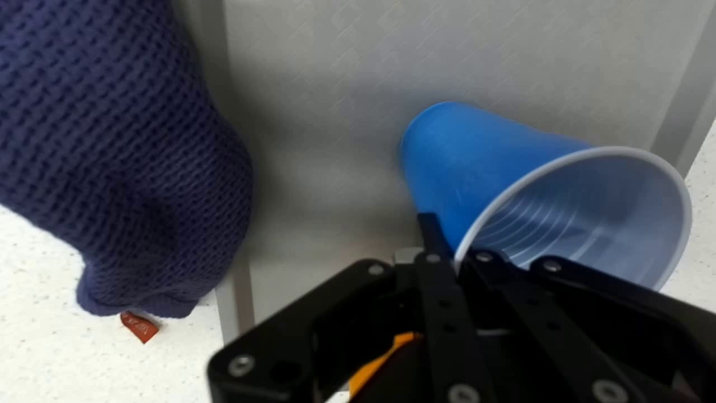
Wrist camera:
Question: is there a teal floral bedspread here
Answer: No

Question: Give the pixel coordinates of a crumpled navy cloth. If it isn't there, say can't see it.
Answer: (x=122, y=157)

